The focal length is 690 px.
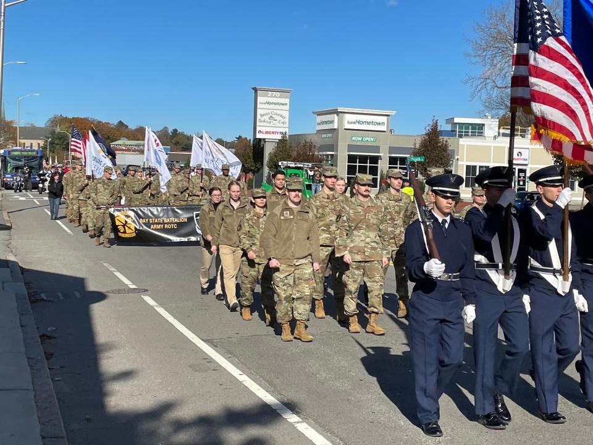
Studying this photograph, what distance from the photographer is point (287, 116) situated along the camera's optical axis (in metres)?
68.1

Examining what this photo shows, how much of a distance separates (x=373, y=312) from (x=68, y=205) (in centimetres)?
1949

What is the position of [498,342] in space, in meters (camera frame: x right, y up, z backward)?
(2.46, -1.46, -8.35)

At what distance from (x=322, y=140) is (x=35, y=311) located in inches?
2082

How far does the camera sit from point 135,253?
55.6ft

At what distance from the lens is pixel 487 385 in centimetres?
563

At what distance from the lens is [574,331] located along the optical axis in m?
5.86

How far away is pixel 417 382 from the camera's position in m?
5.46

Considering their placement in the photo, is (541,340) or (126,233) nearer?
(541,340)

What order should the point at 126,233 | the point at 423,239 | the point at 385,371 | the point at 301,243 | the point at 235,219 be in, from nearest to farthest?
1. the point at 423,239
2. the point at 385,371
3. the point at 301,243
4. the point at 235,219
5. the point at 126,233

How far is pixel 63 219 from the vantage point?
27.1 m

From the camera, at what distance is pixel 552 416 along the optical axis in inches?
223

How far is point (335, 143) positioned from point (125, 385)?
178 ft

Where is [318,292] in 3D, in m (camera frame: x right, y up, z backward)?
(0.32, -1.02, -10.05)

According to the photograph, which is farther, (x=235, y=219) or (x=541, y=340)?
(x=235, y=219)

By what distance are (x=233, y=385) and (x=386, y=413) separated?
62.2 inches

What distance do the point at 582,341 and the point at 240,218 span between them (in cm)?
571

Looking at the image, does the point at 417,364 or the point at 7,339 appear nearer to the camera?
the point at 417,364

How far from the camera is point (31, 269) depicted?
14.1 meters

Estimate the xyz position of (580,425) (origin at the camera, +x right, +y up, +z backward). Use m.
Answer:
(2.34, -1.67, -5.65)

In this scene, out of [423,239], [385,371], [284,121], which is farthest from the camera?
[284,121]

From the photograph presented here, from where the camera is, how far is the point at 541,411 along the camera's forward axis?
226 inches

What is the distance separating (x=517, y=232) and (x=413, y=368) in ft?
4.77
